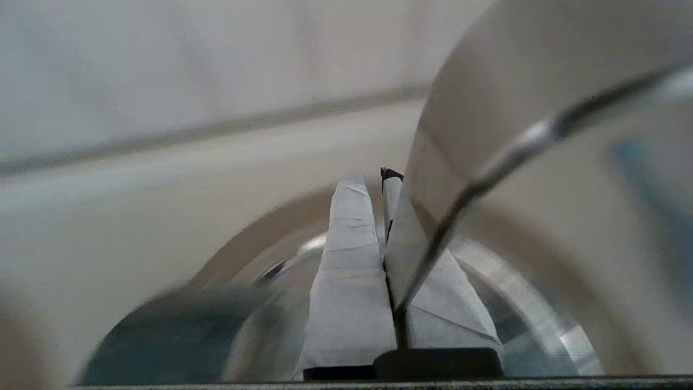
If I'm looking through this camera, how far away is the point at (33, 192)?
A) 16.5 cm B) 28.7 cm
-> B
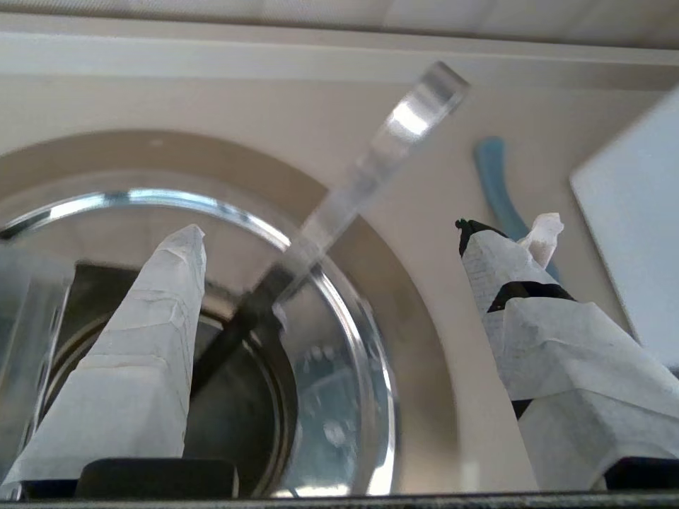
If I'm looking through this camera, how far away is the point at (462, 418)?
A) 25.1 cm B) 11.6 cm C) 54.3 cm
-> A
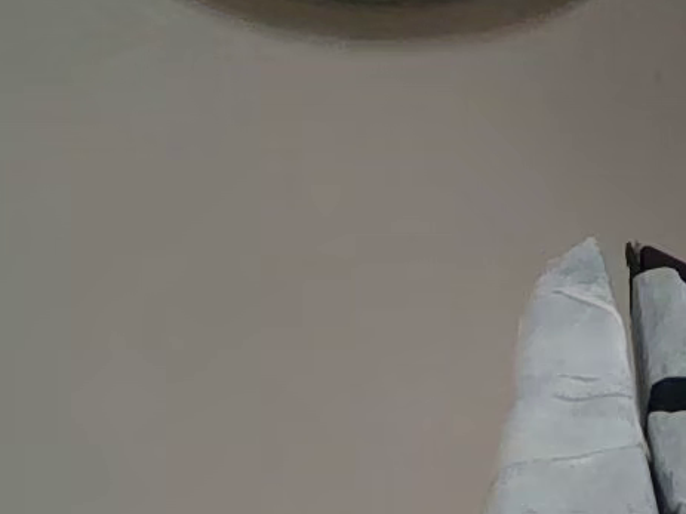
If I'm looking through this camera, how far away is the point at (412, 172)?
A) 19.7 cm B) 42.2 cm C) 90.1 cm D) 9.2 cm
-> B
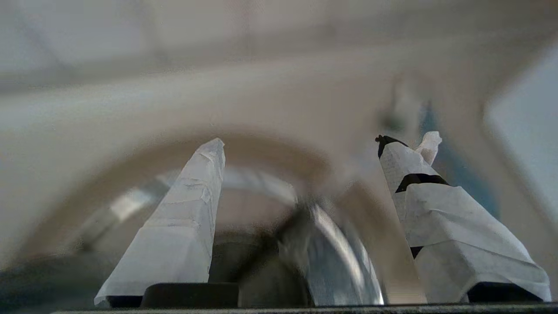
If I'm looking through this camera, how far away is the point at (74, 157)?
A) 12.0 cm B) 23.1 cm
-> B
